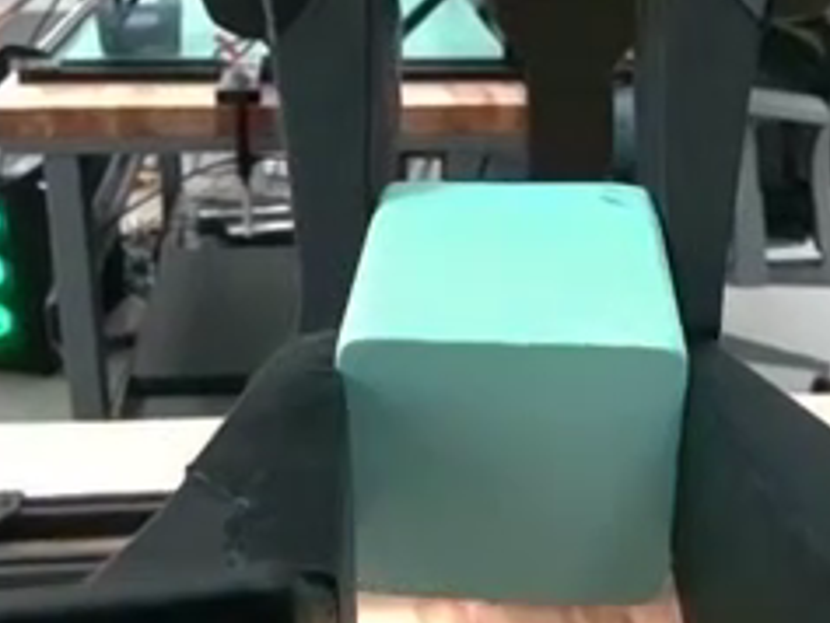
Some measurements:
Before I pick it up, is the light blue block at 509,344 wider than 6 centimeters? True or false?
False
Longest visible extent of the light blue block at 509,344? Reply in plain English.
It comes to about 4 centimeters.
